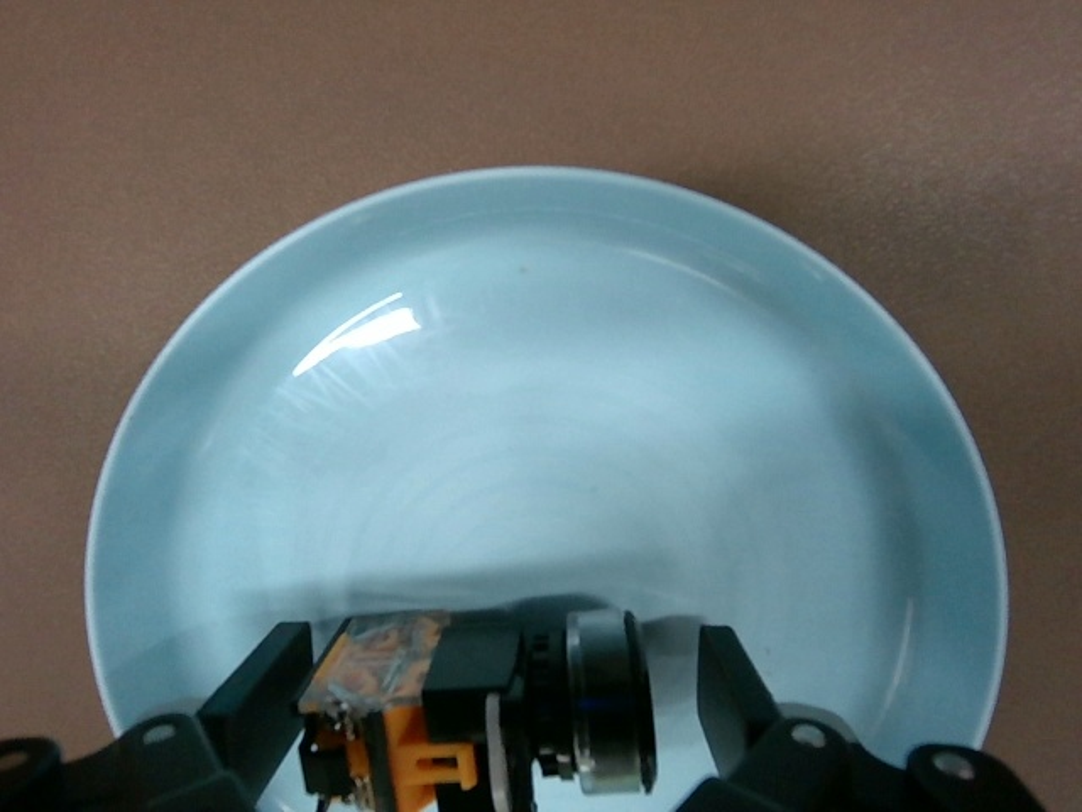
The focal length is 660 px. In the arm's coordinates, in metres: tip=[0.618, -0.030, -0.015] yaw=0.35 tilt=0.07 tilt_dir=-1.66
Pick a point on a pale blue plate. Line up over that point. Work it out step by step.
Pale blue plate: at (501, 384)
Where the gripper would land: (505, 661)
Error right in the picture ~ 0.002 m
Error up in the picture ~ 0.072 m
Picture right, in the arm's axes = (cos(yaw), sin(yaw)) = (cos(0.35), sin(0.35)) = (0.939, 0.343)
Picture up, in the arm's axes = (-sin(yaw), cos(yaw)) = (-0.343, 0.939)
Move = error right * picture right + error up * picture up = 0.002 * (0.939, 0.343) + 0.072 * (-0.343, 0.939) = (-0.023, 0.068) m
Goal = tip + move = (0.618, -0.030) + (-0.023, 0.068) = (0.595, 0.038) m
Distance to move = sqrt((-0.023)**2 + 0.068**2) = 0.072 m
Lined up before moving (within 0.02 m)? 0.072 >= 0.02, so no
